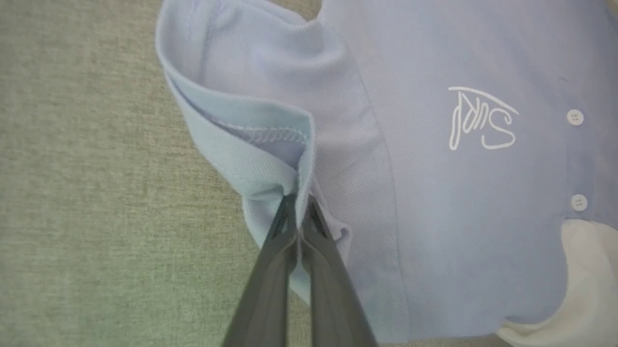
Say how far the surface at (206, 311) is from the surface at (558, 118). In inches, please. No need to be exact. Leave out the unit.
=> 10
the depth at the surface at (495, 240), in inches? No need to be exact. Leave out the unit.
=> 6
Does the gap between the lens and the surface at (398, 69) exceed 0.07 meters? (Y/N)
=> Y.
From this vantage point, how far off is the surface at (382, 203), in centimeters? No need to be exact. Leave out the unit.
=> 12
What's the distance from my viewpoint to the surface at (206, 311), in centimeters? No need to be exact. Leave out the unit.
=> 10
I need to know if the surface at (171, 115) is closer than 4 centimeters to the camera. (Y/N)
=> N.
